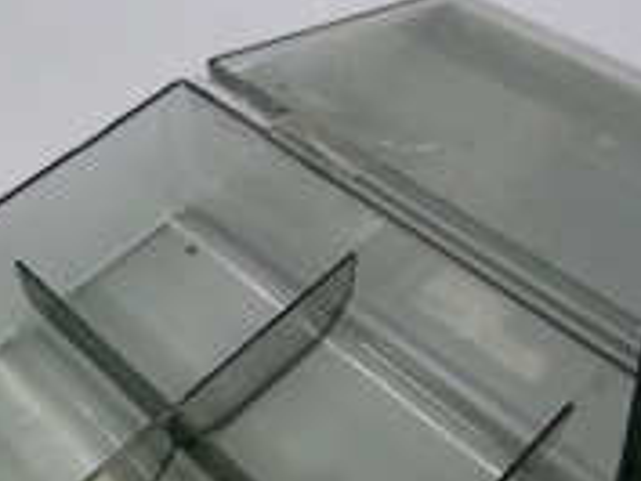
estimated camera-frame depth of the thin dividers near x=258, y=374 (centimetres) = 18.4
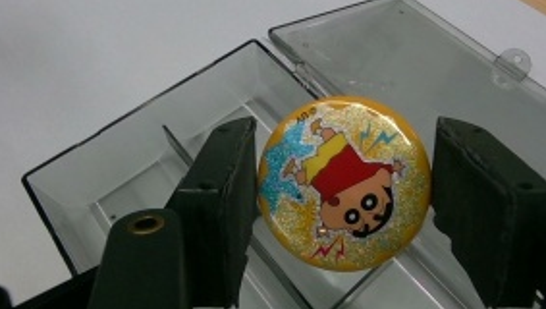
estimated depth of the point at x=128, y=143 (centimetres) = 20.6
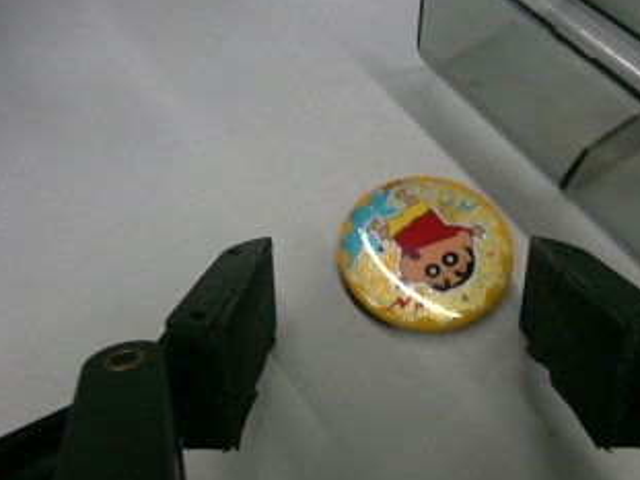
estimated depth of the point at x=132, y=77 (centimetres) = 15.7
